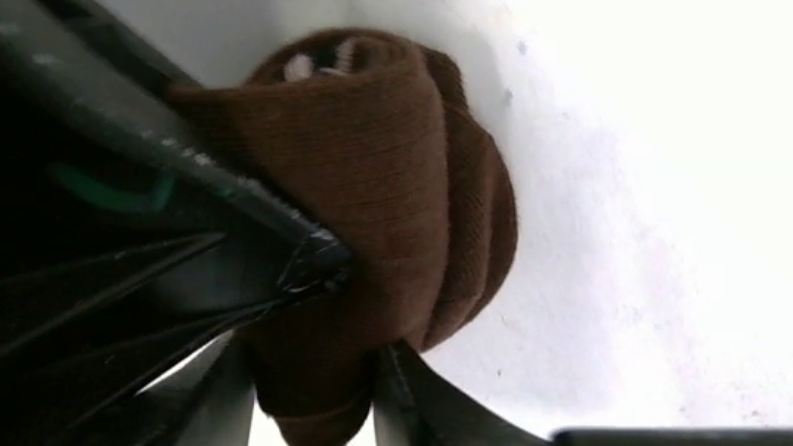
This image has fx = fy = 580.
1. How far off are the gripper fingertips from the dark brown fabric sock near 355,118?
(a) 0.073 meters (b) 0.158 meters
a
